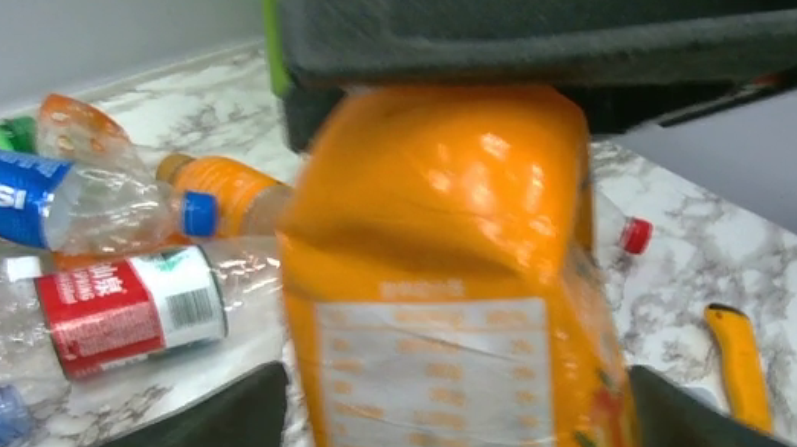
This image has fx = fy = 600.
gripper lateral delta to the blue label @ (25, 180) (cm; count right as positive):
-27.4
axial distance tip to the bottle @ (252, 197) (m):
0.247
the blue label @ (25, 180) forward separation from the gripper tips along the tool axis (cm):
20.9
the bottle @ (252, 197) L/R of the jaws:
left
